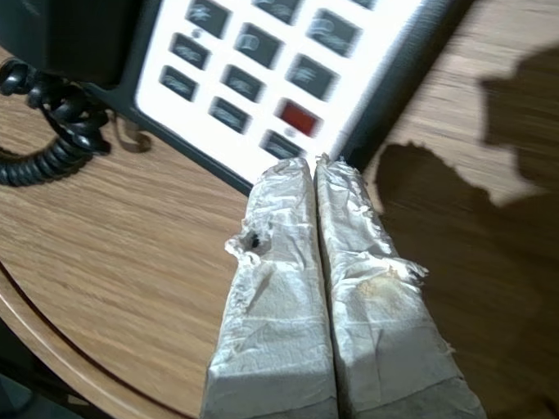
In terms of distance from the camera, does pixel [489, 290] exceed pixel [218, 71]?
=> yes
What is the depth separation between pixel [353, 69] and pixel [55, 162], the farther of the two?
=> By about 8.1 cm.
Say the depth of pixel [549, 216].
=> It's roughly 17.7 cm from the lens.
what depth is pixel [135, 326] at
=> The camera is 25.2 cm from pixel [135, 326].
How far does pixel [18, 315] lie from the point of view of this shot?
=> Roughly 27.5 cm from the viewpoint.
